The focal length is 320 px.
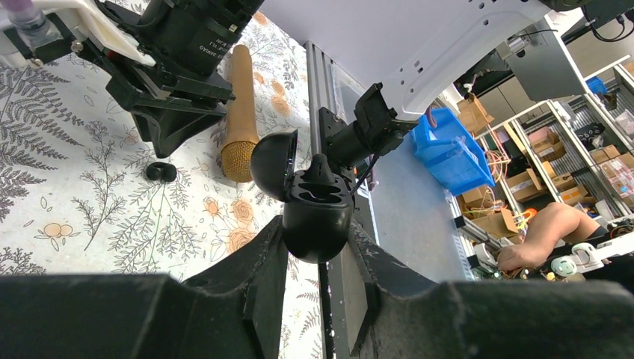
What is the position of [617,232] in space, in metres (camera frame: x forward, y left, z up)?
(0.805, -0.758, -0.127)

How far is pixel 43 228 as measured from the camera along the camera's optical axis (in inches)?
8.93

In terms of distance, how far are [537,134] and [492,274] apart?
383.0cm

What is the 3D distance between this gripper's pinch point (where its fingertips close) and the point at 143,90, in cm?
13.9

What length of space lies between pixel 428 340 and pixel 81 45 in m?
0.216

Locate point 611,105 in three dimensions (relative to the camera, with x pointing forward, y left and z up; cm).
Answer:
(344.5, -317.7, 84.2)

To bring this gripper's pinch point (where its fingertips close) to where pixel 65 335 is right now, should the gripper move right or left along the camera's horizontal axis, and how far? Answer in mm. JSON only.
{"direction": "left", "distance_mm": 22}

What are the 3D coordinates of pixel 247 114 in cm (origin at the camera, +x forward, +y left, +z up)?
(39.1, 8.7, 8.3)

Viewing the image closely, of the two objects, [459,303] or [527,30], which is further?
[527,30]

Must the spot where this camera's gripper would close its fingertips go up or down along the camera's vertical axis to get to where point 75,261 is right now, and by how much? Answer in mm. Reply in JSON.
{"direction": "down", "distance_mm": 38}

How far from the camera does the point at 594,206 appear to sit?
3.180m

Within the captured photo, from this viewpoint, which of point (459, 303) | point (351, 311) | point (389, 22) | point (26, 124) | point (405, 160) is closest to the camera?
point (459, 303)

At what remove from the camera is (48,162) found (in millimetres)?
248

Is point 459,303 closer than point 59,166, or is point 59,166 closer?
point 459,303

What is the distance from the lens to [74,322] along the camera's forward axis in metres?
0.031

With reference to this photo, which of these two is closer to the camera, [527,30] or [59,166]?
[59,166]

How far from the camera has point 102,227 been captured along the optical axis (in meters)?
0.254

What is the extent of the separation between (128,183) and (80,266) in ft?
0.265

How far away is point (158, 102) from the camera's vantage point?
21.2cm

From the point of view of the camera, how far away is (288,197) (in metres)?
0.105

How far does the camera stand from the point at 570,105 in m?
3.768

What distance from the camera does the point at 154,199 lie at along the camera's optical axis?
11.66 inches

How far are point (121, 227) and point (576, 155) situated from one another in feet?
14.551

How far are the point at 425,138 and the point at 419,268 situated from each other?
380 mm

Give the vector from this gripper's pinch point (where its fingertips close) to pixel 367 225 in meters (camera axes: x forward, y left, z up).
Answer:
(0.378, -0.082, -0.051)

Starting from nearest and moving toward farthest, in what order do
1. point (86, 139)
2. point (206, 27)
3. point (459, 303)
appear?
point (459, 303) < point (206, 27) < point (86, 139)

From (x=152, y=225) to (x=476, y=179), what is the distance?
83.3 centimetres
